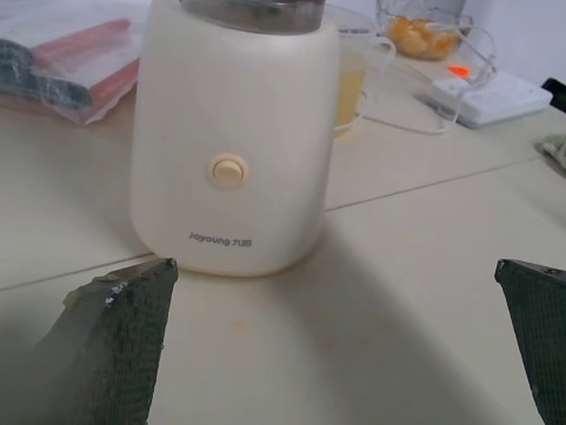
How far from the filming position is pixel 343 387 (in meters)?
0.245

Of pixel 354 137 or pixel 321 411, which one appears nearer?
pixel 321 411

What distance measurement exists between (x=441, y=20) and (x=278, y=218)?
663 millimetres

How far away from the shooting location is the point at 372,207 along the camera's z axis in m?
0.393

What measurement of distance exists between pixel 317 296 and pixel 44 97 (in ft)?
1.058

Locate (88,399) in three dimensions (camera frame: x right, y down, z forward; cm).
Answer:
(-2.6, 2.5, 6.1)

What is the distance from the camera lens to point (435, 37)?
75.7cm

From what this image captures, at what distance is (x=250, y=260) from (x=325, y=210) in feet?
0.339

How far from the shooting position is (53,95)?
43.7 centimetres

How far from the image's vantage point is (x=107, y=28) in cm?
50.9

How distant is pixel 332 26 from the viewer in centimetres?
28.0

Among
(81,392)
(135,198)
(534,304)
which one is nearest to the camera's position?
(81,392)

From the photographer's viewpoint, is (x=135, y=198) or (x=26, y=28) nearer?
(x=135, y=198)

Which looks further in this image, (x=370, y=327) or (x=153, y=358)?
(x=370, y=327)

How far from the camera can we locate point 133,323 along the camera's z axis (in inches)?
3.03

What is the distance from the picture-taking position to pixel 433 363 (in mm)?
269

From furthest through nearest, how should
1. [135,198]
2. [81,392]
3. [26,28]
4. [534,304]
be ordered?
[26,28] > [135,198] > [534,304] > [81,392]

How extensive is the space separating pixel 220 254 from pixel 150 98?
0.103 meters

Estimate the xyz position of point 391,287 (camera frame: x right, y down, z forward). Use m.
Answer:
(0.075, 0.052, 0.318)

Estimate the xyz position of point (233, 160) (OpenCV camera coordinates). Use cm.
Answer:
(-2.7, -2.9, 27.0)

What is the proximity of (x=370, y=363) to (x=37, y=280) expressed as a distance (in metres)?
0.201

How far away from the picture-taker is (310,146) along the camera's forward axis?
0.286 meters

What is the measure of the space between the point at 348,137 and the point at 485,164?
15.2cm
